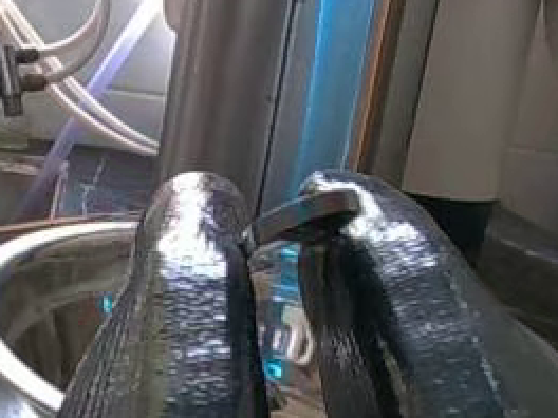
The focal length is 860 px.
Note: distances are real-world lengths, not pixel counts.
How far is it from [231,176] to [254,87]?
0.04 meters

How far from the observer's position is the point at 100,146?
0.58 m

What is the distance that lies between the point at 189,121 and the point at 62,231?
14.0cm

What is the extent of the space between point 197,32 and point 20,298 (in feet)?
0.60

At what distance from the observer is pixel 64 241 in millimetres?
245

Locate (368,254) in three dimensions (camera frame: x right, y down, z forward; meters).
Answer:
(0.008, 0.004, 0.079)

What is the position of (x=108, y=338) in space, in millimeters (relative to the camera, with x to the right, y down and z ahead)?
(-14, 11, 68)

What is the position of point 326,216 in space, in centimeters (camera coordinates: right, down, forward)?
(0.5, 0.1, 8.7)

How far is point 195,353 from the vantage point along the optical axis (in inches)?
2.54

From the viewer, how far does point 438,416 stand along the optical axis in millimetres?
62

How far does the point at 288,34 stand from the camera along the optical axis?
1.172ft

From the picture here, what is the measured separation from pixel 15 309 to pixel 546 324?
29.7 cm

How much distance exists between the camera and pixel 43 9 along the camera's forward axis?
59.9cm

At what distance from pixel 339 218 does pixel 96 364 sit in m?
0.03

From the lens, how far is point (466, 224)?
55.6cm

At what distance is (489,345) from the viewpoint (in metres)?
0.07

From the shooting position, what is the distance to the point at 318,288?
0.307 ft
